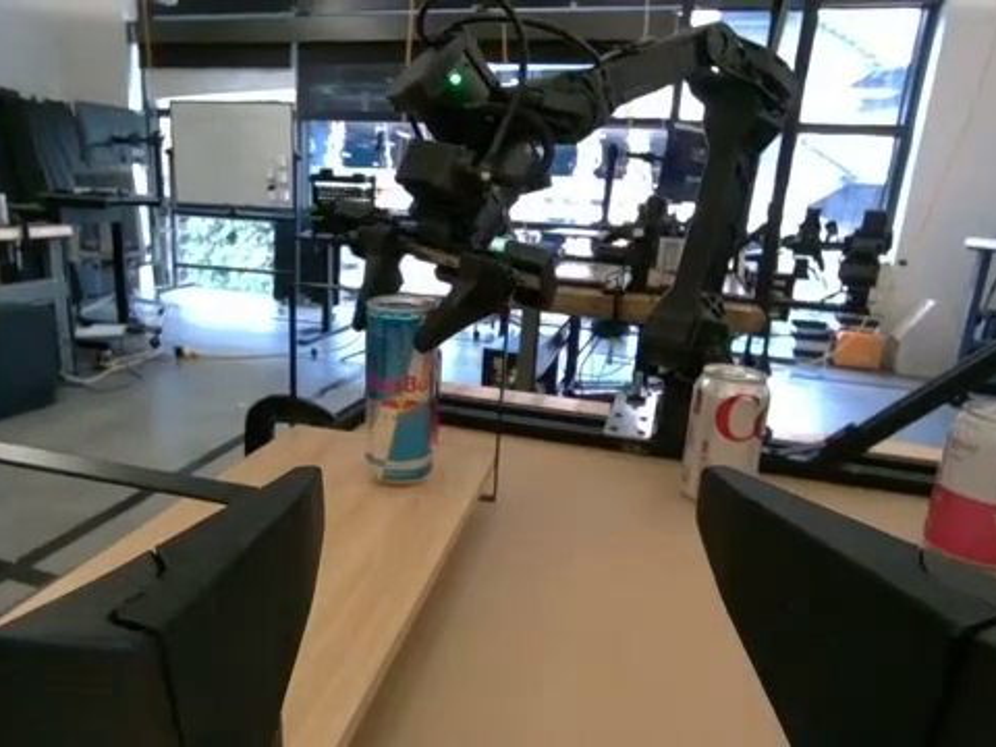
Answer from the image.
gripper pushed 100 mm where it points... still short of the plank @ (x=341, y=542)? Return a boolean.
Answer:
true
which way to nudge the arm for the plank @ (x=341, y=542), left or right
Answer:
Hmm, left.
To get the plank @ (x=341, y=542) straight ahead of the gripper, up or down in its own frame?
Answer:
Shift down.
